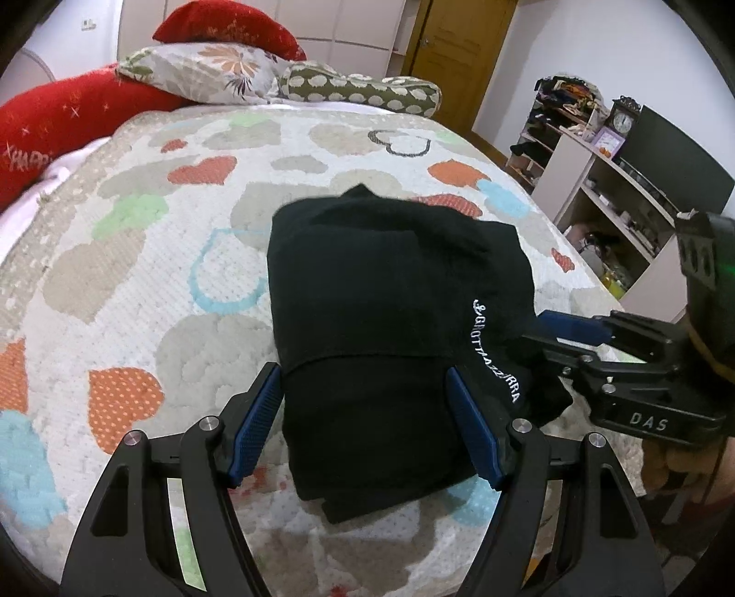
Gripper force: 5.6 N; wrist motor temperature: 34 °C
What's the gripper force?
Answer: 5.6 N
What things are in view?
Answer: Bed, pillows, folded black garment, grippers, door, shelves, clock, TV
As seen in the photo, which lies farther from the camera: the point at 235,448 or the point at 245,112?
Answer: point at 245,112
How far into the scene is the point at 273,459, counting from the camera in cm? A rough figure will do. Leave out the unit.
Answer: 12
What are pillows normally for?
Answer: Resting your head on
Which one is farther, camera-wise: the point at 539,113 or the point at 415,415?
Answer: point at 539,113
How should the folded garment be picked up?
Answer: Grip all its layers gently but firmly and lift it level so it doesn't unfold.
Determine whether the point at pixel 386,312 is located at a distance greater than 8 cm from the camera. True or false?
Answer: true
